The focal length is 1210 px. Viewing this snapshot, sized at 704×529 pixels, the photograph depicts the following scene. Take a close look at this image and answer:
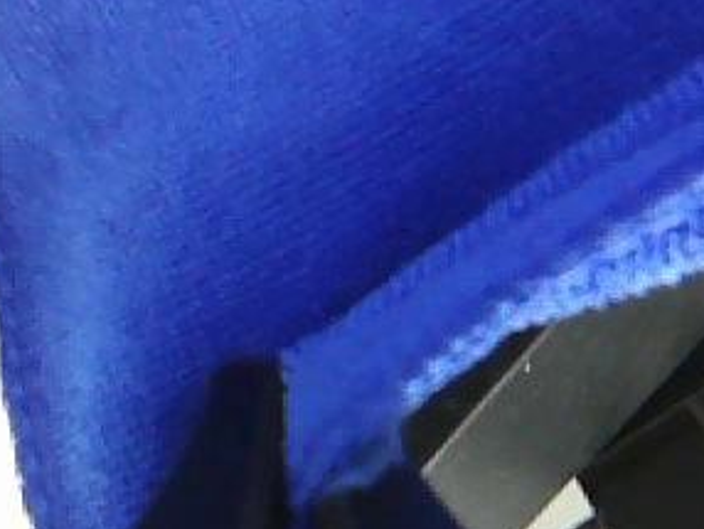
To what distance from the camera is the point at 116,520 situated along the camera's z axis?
12.7 cm

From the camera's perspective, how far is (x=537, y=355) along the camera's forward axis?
0.26 metres

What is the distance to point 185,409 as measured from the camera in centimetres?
12.8

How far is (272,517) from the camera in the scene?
0.09 m

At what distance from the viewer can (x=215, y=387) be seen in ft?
0.36

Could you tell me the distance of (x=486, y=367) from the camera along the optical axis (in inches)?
10.28

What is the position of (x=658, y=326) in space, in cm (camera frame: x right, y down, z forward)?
(7.1, 1.4, 29.0)

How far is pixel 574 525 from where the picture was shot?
1.174ft

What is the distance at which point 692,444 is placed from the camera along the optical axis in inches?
12.38

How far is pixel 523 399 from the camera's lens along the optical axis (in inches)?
10.61
